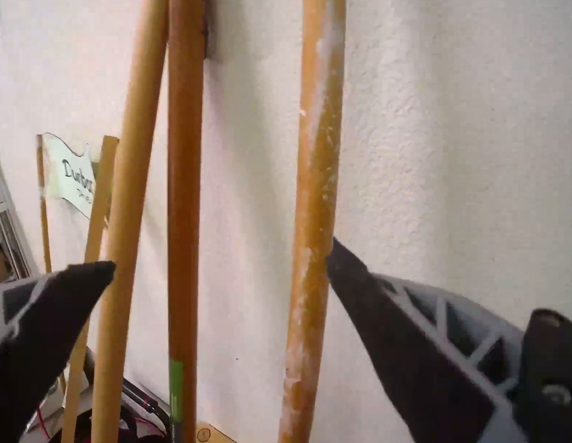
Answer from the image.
The camera depth at the spot at pixel 539,216 is 245 mm.
The distance from the camera to the spot at pixel 336,20 is 185 mm.
The depth gap between the spot at pixel 7,431 and the farther spot at pixel 245,345 is 431 mm.
Between the spot at pixel 245,345 and the spot at pixel 539,216, the distance is 378 mm.
Measured from the camera, the spot at pixel 191,182 is 308 mm away.
In camera coordinates, the spot at pixel 44,288 has a depth of 78 mm.
In this image, the depth of the spot at pixel 331,209 is roughly 217 mm.
